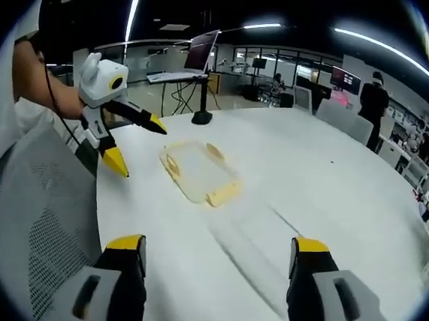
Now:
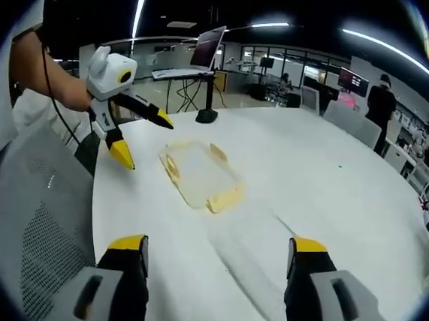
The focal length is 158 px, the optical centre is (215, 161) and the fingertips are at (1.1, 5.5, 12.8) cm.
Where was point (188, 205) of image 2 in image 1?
[188, 199]
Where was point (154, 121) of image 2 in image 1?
[147, 127]
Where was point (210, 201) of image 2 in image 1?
[209, 196]
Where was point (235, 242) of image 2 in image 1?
[235, 232]
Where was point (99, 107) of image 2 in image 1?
[91, 115]
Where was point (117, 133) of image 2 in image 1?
[110, 140]
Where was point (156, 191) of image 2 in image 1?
[158, 189]
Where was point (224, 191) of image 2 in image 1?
[222, 187]
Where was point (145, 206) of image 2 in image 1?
[147, 203]
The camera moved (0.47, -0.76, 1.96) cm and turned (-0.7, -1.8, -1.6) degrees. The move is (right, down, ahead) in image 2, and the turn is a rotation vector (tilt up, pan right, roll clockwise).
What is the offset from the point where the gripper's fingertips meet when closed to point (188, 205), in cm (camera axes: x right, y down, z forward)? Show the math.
In image 1: (188, 199)
Lens distortion: small
With the camera's turn undone = (188, 199) rotated by (0.7, 1.8, 1.6) degrees = (192, 196)
Shift in y = 196 - 205 = -9 px, too small to triangulate
Depth by eye ~ 23.2 cm
Right of the camera ~ -4.2 cm
Down from the camera ~ 6.7 cm
From the fingertips = (right, down, depth) - fingertips = (-4.2, 6.7, 23.2) - (1.1, 5.5, 12.8) = (-5.3, 1.2, 10.4) cm
Would closing now pinch that exact spot? no
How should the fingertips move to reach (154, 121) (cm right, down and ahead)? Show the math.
In image 1: (147, 127)
Lens distortion: small
With the camera's turn undone = (147, 127) rotated by (0.7, 1.8, 1.6) degrees = (154, 124)
Shift in y = 124 - 121 = 3 px, too small to triangulate
Depth by eye ~ 28.3 cm
Right of the camera ~ -11.9 cm
Down from the camera ~ -7.8 cm
From the fingertips = (right, down, depth) - fingertips = (-11.9, -7.8, 28.3) - (1.1, 5.5, 12.8) = (-13.0, -13.3, 15.5) cm
Would closing now pinch that exact spot? no
